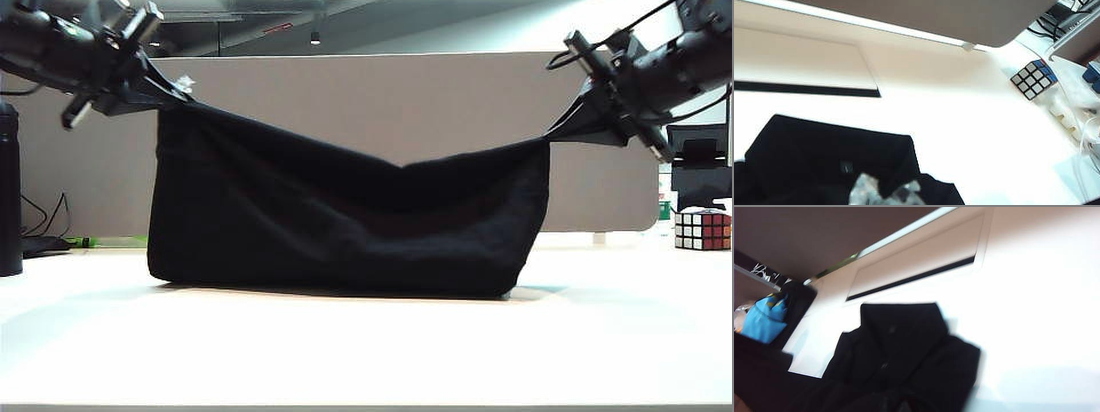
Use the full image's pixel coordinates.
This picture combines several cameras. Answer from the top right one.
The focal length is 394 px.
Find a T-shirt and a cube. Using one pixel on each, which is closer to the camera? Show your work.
T-shirt: at (801, 176), depth ≈ 34.8 cm
Cube: at (1033, 80), depth ≈ 80.5 cm
Compare the depths: 34.8 < 80.5
Closer: T-shirt
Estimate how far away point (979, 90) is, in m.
0.708
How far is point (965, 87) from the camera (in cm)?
67.8
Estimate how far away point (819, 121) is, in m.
0.418
